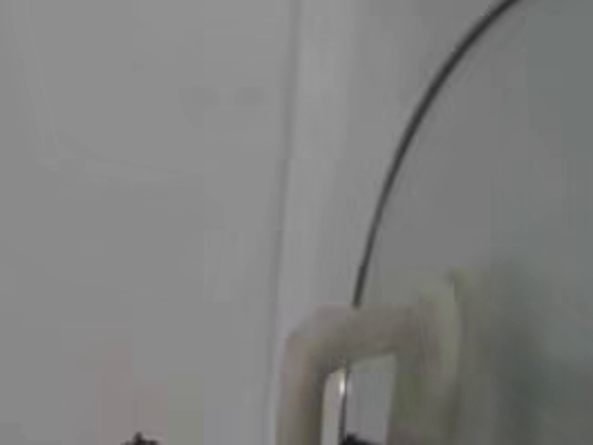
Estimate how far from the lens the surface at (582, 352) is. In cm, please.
The depth is 18.7 centimetres.

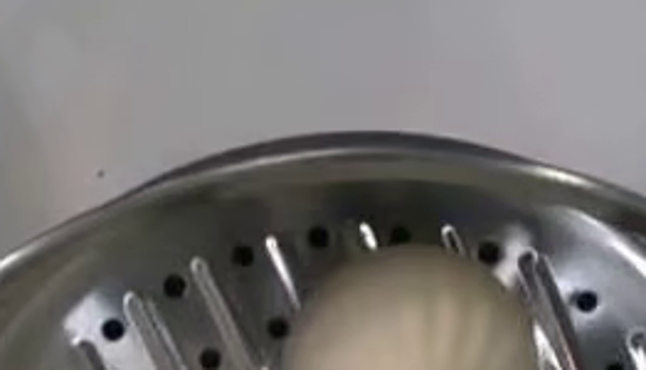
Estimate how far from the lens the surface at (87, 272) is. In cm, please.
The depth is 26.5 centimetres.

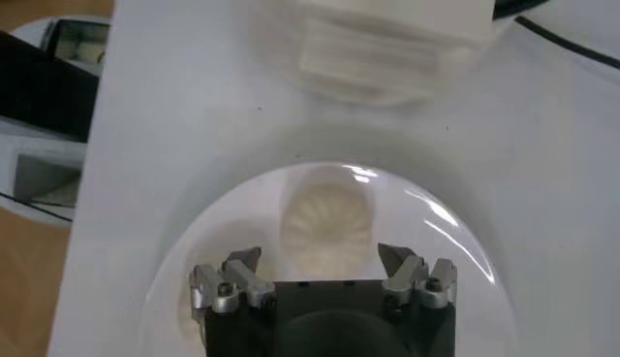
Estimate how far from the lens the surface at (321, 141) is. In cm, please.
The depth is 31.5 centimetres.

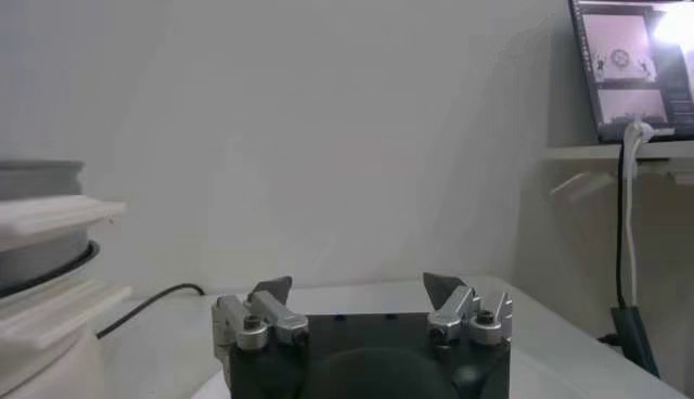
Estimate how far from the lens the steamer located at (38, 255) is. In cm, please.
The depth is 22.0 centimetres.

